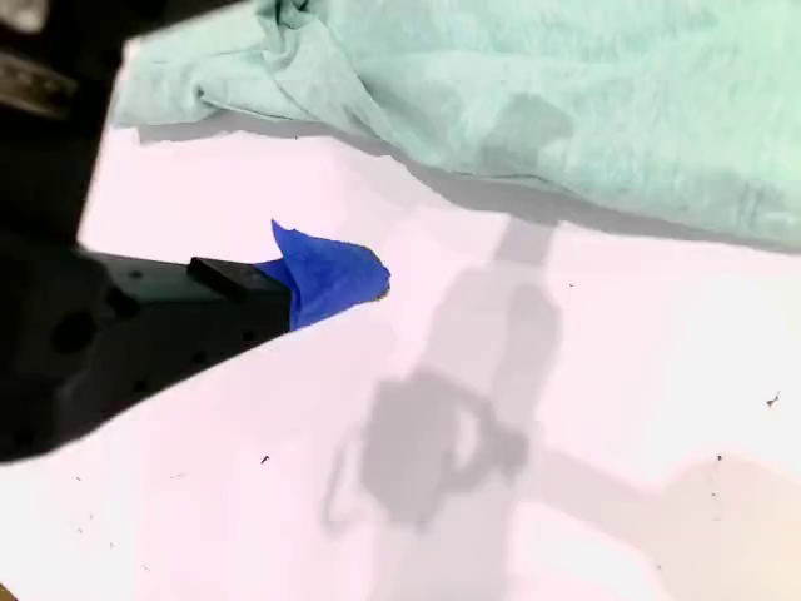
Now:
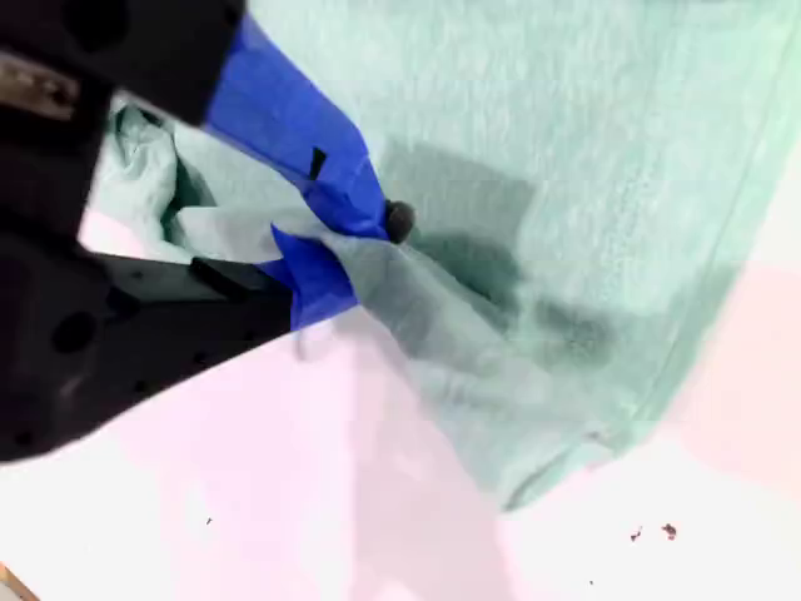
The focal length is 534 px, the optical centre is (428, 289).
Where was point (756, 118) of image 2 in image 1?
out of view
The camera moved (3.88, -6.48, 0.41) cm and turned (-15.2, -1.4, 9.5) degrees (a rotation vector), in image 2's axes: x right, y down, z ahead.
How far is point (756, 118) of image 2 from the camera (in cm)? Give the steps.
Match in image 1: out of view, so can't triangulate
Depth by eye ~ 9.5 cm
